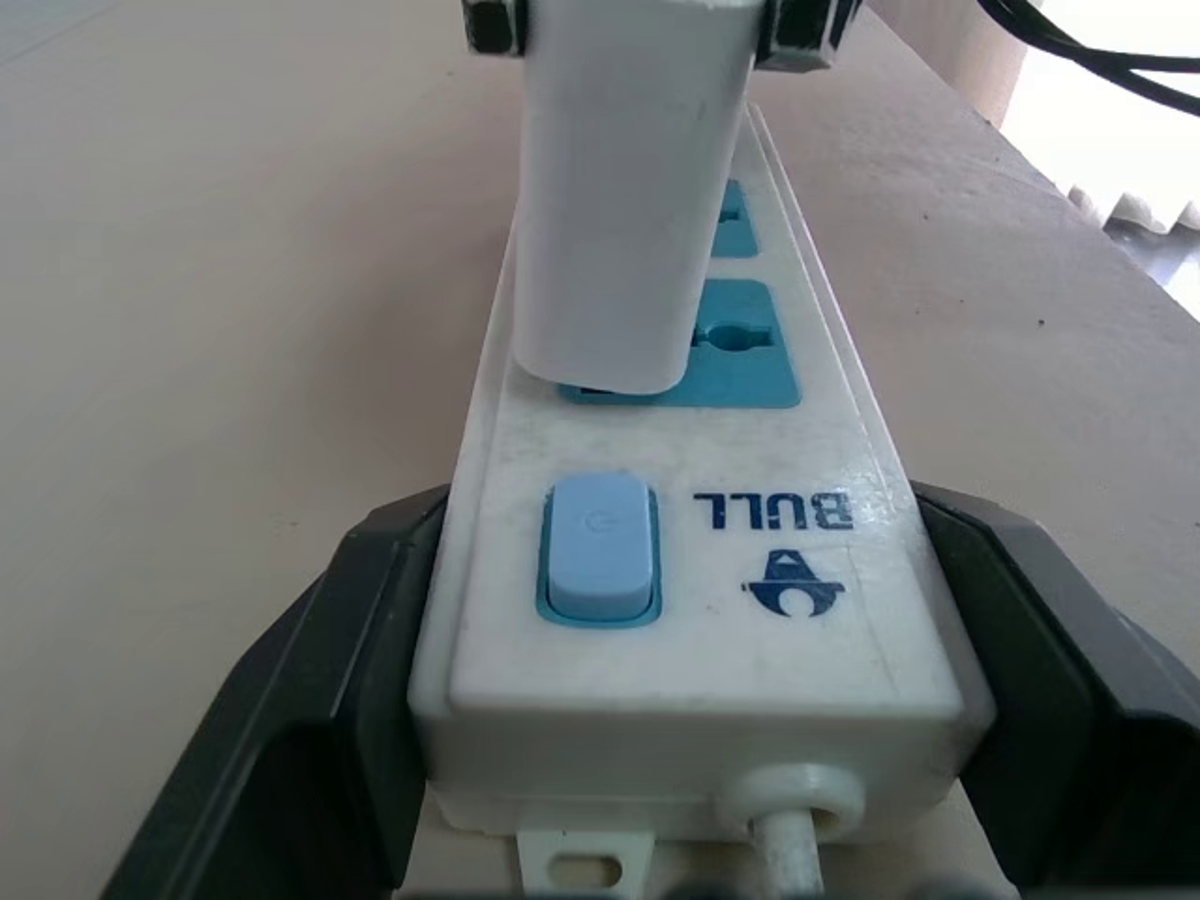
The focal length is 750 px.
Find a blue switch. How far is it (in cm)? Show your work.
Position in the image: (602, 548)
Endpoints: (542, 549), (655, 549)
Apparent size = 655 - 542 = 113 px
True size ≈ 1.2 cm
Depth = focal length * true size / apparent size = 750 * 1.2 / 113 = 8.0 cm
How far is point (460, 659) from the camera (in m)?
0.072
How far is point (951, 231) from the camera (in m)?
0.215
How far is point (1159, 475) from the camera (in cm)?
14.2
